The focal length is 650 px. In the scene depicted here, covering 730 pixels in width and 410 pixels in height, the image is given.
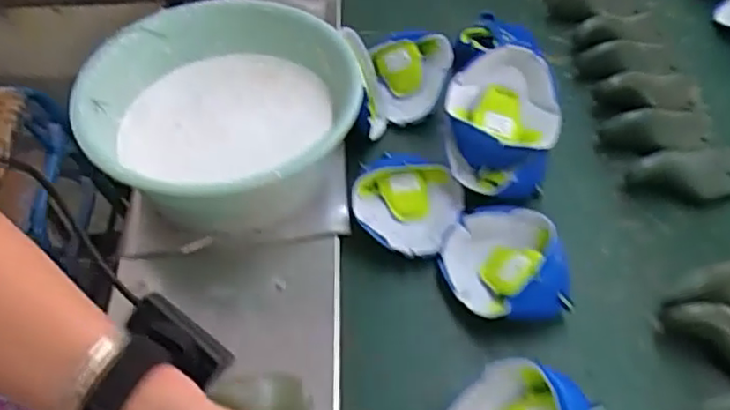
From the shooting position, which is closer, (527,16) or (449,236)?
(449,236)

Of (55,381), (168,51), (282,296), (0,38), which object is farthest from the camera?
(0,38)

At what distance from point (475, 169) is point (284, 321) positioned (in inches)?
11.24

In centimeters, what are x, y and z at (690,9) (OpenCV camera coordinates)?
(54.2, -32.5, 104.3)

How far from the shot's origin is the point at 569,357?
26.34 inches

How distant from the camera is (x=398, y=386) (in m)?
0.65

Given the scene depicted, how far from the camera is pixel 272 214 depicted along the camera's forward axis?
2.470 feet

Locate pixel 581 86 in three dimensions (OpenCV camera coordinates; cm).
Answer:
(30.8, -16.8, 90.1)

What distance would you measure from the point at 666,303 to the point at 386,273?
0.30 meters

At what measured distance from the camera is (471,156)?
76.6cm

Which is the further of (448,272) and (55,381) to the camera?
(448,272)

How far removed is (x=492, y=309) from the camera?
675 mm

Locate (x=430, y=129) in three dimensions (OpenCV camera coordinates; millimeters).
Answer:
(86, -98, 832)

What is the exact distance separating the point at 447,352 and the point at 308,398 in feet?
0.49

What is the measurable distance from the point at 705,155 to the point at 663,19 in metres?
0.30

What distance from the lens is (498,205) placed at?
0.75 meters

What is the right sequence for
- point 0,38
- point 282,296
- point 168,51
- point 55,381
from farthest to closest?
point 0,38 → point 168,51 → point 282,296 → point 55,381

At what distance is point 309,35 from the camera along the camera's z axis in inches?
30.53

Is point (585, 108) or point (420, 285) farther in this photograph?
point (585, 108)

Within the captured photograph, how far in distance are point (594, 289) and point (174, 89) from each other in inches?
21.87

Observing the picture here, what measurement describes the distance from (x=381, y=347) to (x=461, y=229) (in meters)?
0.17

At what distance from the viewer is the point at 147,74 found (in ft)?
2.62

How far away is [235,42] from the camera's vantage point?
2.714 feet
